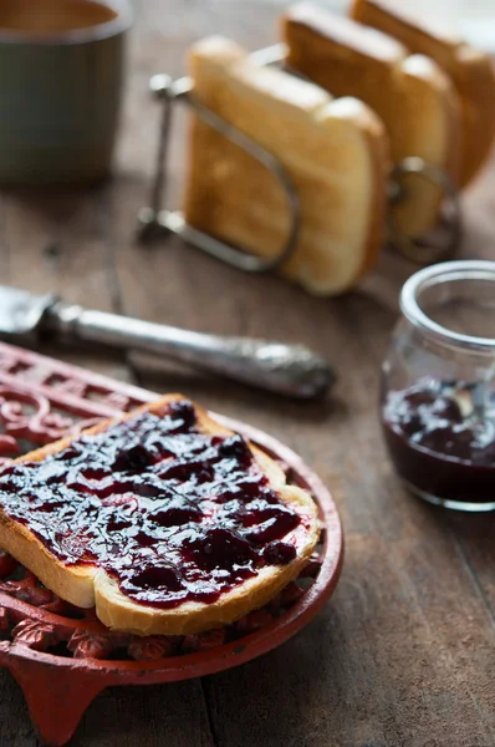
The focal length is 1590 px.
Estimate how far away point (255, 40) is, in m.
0.888
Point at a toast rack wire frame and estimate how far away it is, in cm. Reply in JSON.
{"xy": [270, 162], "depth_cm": 67.1}
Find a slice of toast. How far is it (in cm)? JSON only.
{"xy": [306, 155], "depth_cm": 66.4}
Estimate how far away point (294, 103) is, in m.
0.659
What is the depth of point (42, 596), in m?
0.495
